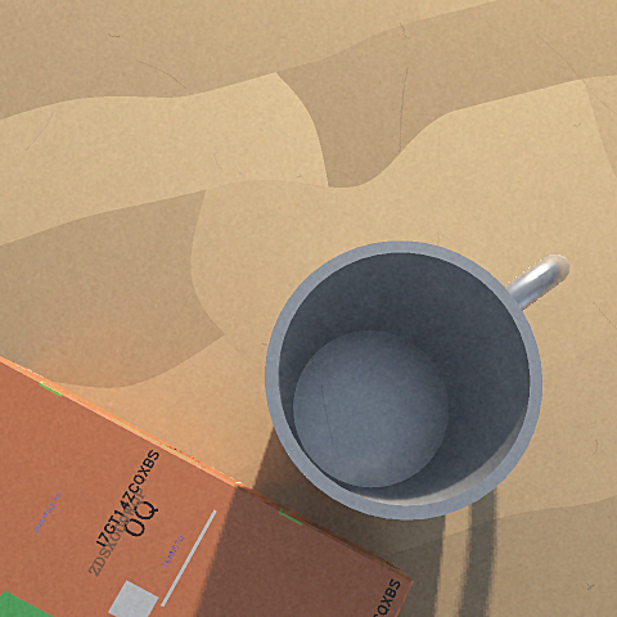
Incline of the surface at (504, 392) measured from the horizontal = 88 degrees
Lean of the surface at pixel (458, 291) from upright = 2 degrees
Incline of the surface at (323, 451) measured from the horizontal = 0 degrees
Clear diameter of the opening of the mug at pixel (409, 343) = 2.8 inches
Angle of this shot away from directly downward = 14 degrees
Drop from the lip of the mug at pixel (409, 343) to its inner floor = 3.5 inches
